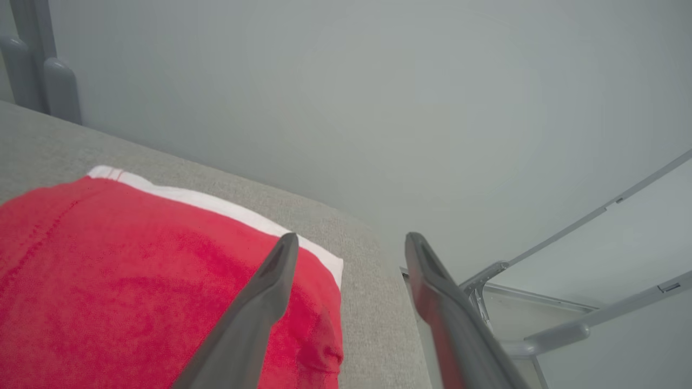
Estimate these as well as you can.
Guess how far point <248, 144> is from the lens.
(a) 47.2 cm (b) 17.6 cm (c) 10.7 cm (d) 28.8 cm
a
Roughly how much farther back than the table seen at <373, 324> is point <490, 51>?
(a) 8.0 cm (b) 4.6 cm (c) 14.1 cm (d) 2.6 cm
c
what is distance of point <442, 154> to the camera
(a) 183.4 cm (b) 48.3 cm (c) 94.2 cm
b
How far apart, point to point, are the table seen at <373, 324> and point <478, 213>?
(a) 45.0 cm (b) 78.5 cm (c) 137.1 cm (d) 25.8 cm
a
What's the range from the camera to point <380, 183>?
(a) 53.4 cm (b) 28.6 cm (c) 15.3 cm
a
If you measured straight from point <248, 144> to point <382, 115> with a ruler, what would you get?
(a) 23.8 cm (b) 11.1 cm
a
